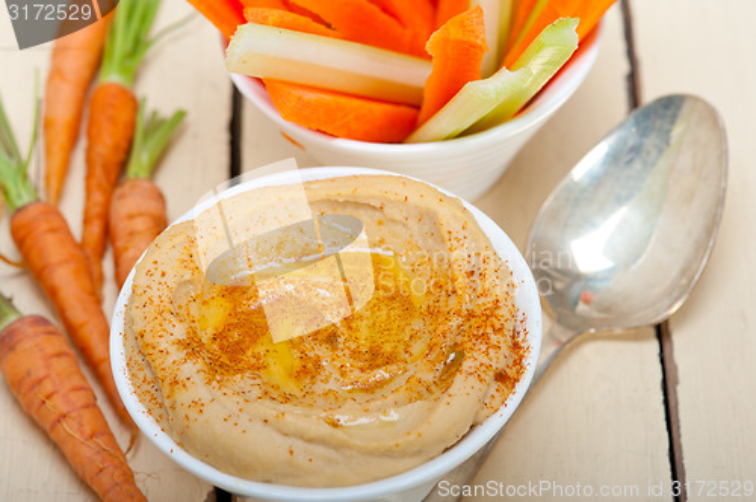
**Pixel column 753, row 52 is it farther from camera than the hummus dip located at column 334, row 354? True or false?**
True.

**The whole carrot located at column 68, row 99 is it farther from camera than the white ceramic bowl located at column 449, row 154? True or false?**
True.

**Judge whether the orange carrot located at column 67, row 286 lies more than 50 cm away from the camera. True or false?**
False.

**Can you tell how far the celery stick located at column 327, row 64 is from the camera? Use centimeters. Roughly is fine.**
36 cm.

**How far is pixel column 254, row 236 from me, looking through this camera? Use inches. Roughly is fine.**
13 in.

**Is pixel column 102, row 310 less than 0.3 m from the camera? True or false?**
False.

